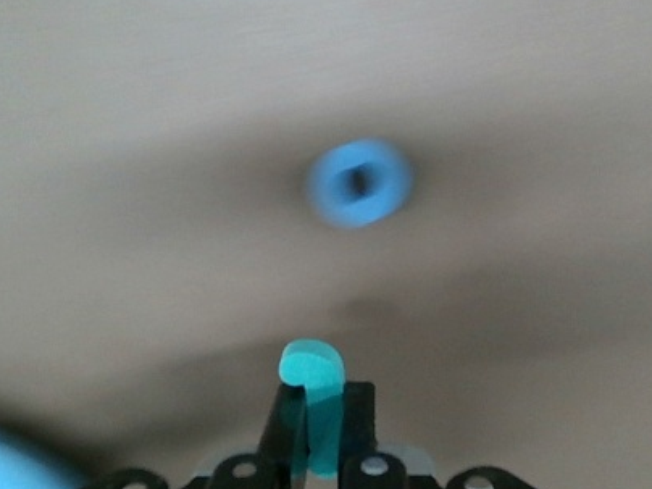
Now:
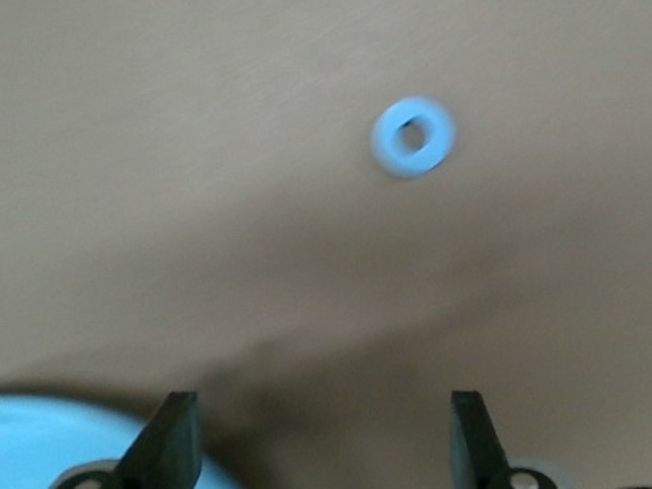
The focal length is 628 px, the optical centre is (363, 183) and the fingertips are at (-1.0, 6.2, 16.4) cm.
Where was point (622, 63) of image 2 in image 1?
[603, 129]
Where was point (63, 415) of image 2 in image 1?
out of view
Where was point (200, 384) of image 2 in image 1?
[96, 403]
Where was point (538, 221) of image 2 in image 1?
[483, 288]
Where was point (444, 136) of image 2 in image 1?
[394, 189]
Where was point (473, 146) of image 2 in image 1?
[425, 199]
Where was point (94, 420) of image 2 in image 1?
out of view
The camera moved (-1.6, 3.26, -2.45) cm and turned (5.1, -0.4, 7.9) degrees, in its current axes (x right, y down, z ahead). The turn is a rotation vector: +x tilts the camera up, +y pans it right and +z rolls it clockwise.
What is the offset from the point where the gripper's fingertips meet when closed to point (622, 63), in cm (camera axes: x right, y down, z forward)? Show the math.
Same point in image 1: (603, 129)
Lens distortion: small
With the camera's turn undone = (603, 129) rotated by (-5.1, 0.4, -7.9) degrees = (601, 152)
Shift in y = 152 - 63 = 89 px
Pixels from centre = 152 - 183 = -31 px
Depth = (focal length * move down - pixels from centre * move ahead) / shift = (628 * 3.26 - (-31) * (-2.45)) / 89 = (2047.28 - 75.95) / 89 = 1971.33 / 89 = 22.1 cm
Right of the camera = (x - centre x) * depth / focal length = (622 - 363) * 22.1 / 628 = 9.1 cm
Down from the camera = (y - centre y) * depth / focal length = (63 - 183) * 22.1 / 628 = -4.2 cm
From the fingertips = (right, down, depth) - fingertips = (9.1, -4.2, 22.1) - (-1.0, 6.2, 16.4) = (10.1, -10.4, 5.7) cm
Between the fingers? no
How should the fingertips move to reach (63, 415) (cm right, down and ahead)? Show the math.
Same point in image 1: out of view, so can't triangulate
Depth by eye ~ 19.4 cm
Right of the camera ~ -9.4 cm
Down from the camera ~ 7.3 cm
From the fingertips = (right, down, depth) - fingertips = (-9.4, 7.3, 19.4) - (-1.0, 6.2, 16.4) = (-8.4, 1.1, 3.0) cm
Between the fingers? no
